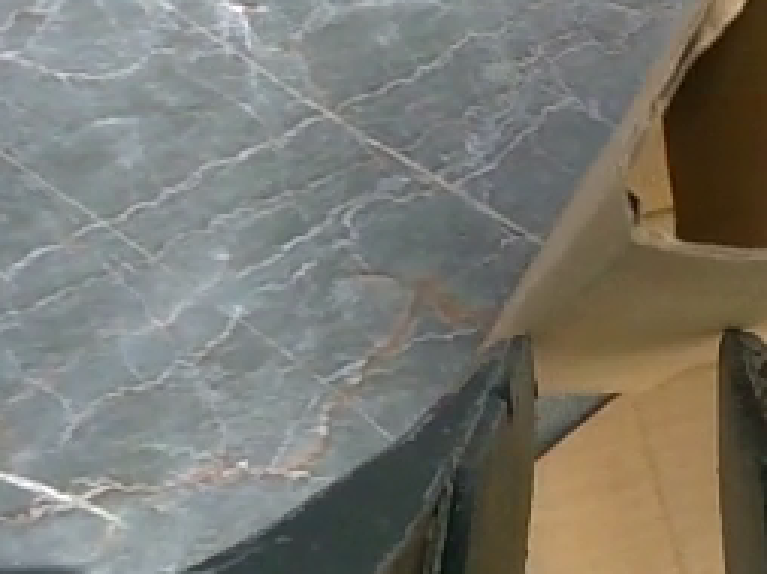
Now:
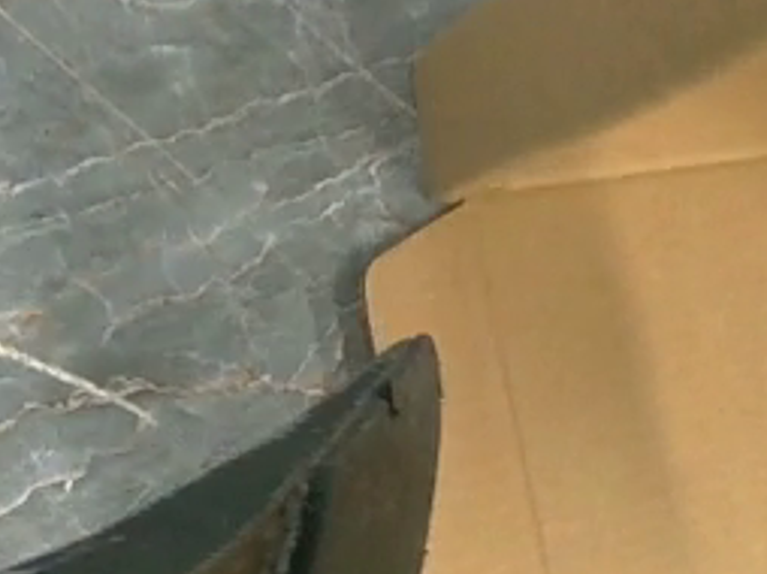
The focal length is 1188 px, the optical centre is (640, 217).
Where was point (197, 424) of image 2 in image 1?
[171, 522]
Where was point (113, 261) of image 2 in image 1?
[68, 355]
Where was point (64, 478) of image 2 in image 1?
out of view
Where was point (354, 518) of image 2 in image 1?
on the gripper
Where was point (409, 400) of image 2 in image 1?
on the gripper
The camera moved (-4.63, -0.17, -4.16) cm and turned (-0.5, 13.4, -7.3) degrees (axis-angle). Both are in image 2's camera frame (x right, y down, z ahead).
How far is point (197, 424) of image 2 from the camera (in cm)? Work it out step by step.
Same point in image 1: (171, 522)
Lens distortion: small
Without the rotation = (171, 522) rotated by (0.5, -13.4, 7.3) degrees = (-230, 463)
Shift in x = -230 − 197 = -427 px
Pixels from centre = -230 − 640 = -870 px
Depth = (focal length × move right − pixels from centre × move ahead) ÷ shift = (1188 × (-4.63) − (-870) × (-4.16)) ÷ (-427) = (-5500.44 − 3619.2) ÷ (-427) = -9119.64 ÷ (-427) = 21.4 cm
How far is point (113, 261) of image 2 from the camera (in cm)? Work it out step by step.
Same point in image 1: (68, 355)
Lens distortion: small
Without the rotation = (68, 355) rotated by (0.5, -13.4, 7.3) degrees = (-340, 261)
Shift in x = -340 − 113 = -453 px
Pixels from centre = -340 − 640 = -980 px
Depth = (focal length × move right − pixels from centre × move ahead) ÷ shift = (1188 × (-4.63) − (-980) × (-4.16)) ÷ (-453) = (-5500.44 − 4076.8) ÷ (-453) = -9577.24 ÷ (-453) = 21.1 cm
